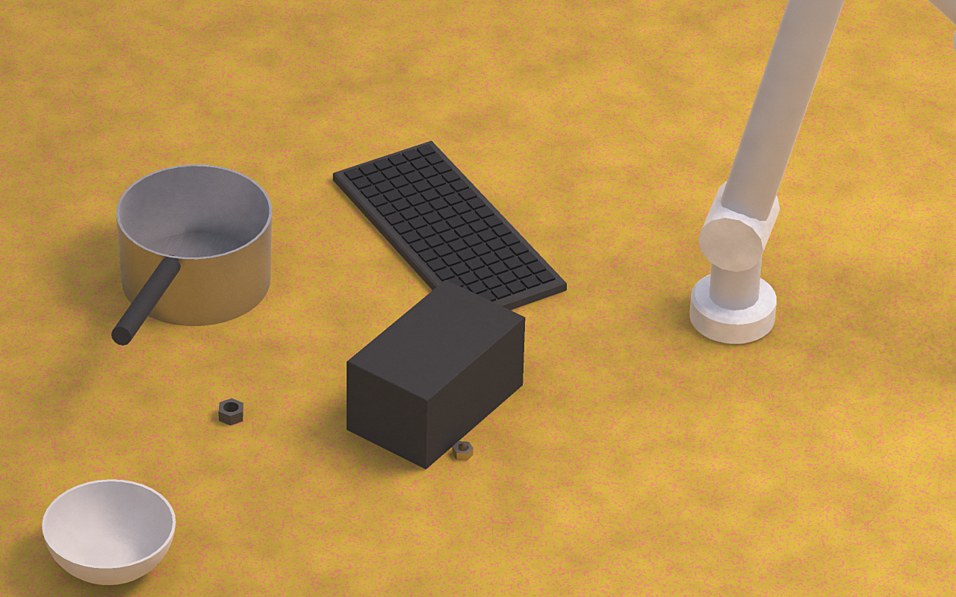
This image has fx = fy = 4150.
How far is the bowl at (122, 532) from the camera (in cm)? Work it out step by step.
Actual span ~ 13.3 cm
Edges: (42, 532), (174, 532)
Span in pixels = 174 - 42 = 132 px
Depth = focal length * actual span / span in pixels = 4150 * 13.3 / 132 = 418.1 cm
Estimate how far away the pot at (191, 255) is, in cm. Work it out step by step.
Actual span ~ 16.4 cm
Edges: (120, 253), (270, 259)
Span in pixels = sqrt((270 - 120)**2 + (259 - 253)**2) = 150 px
Depth = focal length * actual span / span in pixels = 4150 * 16.4 / 150 = 453.7 cm
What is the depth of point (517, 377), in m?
4.438
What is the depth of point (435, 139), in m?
4.800
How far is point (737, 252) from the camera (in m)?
4.445
